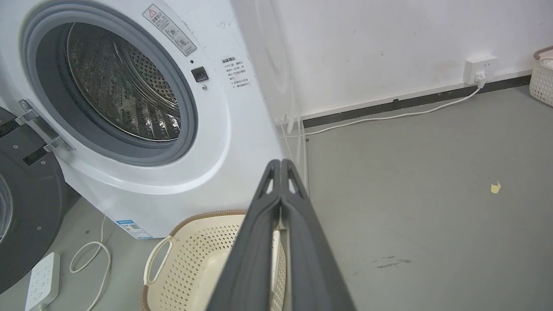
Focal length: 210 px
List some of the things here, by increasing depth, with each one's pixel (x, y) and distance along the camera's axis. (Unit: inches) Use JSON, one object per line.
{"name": "beige plastic laundry basket", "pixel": [186, 278], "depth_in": 21.3}
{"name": "white washing machine", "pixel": [160, 114], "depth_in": 26.6}
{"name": "white wall socket", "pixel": [487, 64], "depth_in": 28.4}

